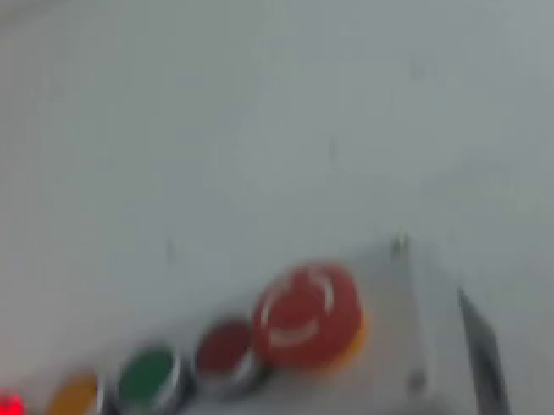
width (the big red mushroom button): 0.04 m
